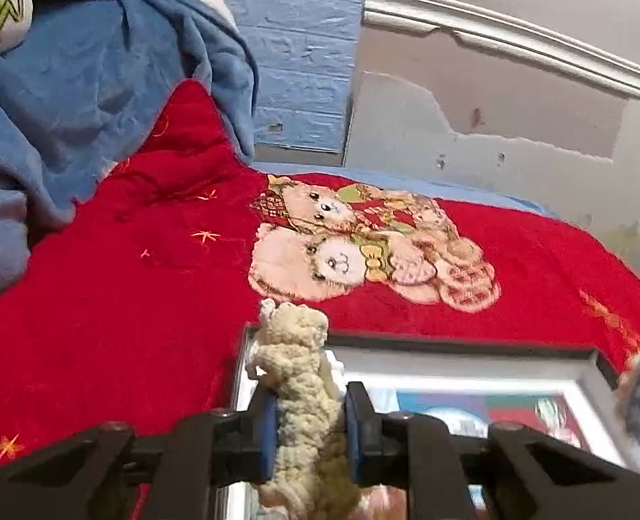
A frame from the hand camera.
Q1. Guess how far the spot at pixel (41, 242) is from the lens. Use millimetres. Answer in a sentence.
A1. Measured from the camera, the spot at pixel (41, 242) is 453 millimetres away.

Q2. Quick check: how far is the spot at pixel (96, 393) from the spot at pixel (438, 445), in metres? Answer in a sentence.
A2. In the real scene, the spot at pixel (96, 393) and the spot at pixel (438, 445) are separated by 0.291 metres, point to point.

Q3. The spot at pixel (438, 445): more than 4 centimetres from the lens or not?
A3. Yes

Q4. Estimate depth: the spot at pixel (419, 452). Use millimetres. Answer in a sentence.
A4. Looking through the camera, the spot at pixel (419, 452) is about 85 millimetres away.

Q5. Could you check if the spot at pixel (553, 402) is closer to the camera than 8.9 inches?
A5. No

